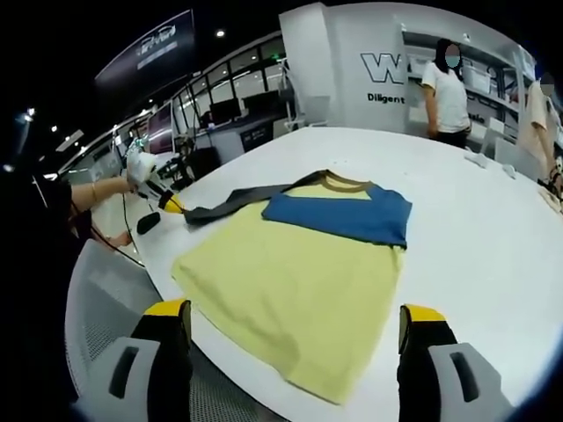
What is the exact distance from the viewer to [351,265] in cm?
26.1

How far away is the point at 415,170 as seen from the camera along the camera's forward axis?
47.7 centimetres

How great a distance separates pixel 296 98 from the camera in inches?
86.43

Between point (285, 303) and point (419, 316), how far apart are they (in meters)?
0.18

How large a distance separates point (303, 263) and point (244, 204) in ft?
0.75

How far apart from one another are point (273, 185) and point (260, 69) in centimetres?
385.2

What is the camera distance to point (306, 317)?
20.7 cm

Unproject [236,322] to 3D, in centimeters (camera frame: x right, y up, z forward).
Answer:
(-7.4, -13.6, 21.3)

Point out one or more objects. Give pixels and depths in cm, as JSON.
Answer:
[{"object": "yellow garment", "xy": [290, 290], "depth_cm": 24.3}]

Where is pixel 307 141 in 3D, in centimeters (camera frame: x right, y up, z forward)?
(7.5, 37.4, 83.0)

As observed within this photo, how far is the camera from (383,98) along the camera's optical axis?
6.224ft

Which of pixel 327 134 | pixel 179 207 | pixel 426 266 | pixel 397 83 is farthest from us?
pixel 397 83

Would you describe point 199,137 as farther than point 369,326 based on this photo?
Yes

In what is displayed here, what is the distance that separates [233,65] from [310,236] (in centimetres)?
466.0

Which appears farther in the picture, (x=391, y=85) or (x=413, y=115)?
(x=391, y=85)

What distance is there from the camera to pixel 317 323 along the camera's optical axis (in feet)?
0.65

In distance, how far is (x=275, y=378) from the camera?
5.96 inches

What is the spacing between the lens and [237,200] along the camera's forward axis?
0.45 m
